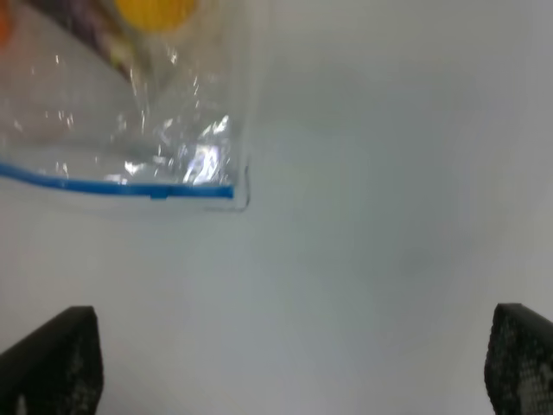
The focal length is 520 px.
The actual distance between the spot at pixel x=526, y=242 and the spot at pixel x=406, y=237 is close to 2.9 in.
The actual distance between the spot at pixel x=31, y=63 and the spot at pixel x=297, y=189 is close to 9.7 in.
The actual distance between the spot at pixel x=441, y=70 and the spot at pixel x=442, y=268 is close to 5.3 in.
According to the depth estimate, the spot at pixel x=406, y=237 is 14.0 in from the camera.
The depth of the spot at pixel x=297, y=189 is 15.0 in.
